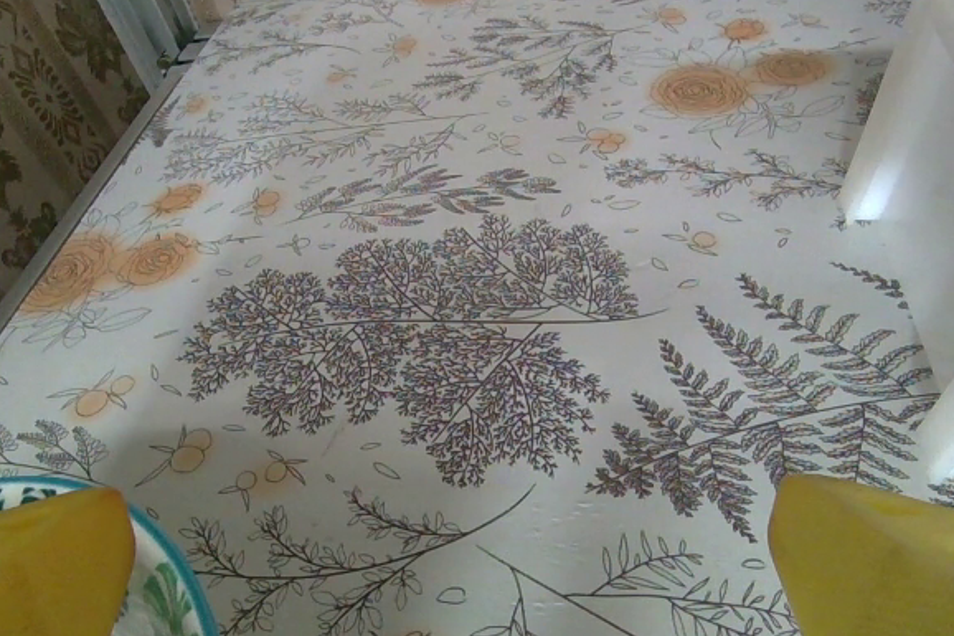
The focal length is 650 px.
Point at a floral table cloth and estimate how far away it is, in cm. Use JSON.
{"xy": [458, 313], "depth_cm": 21.7}
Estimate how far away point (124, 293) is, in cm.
25.3
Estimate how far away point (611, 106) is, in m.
0.282
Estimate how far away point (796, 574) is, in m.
0.088
